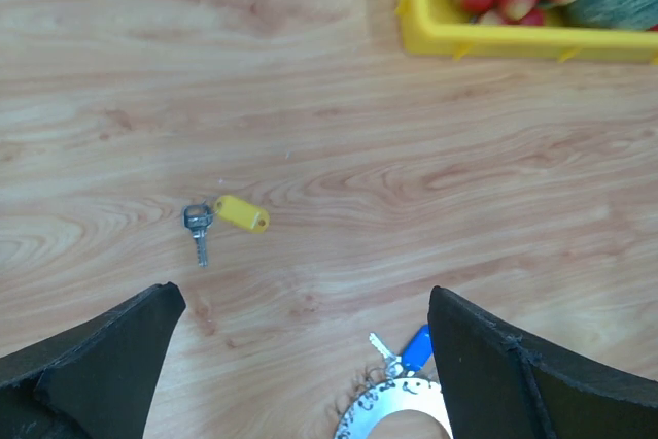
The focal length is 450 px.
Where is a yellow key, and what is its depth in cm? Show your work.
Position in the image: (236, 211)
Opposite edges: (215, 202), (268, 225)
Apparent size = √((268 - 215)² + (225 - 202)²) = 58 px
Physical size ≈ 4.9 cm
Distance from the camera = focal length · physical size / apparent size = 450 · 4.9 / 58 = 38.0 cm
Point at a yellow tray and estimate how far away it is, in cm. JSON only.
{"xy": [439, 34], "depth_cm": 37.8}
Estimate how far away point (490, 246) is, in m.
0.44
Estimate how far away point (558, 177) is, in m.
0.46
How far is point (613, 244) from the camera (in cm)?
46.9
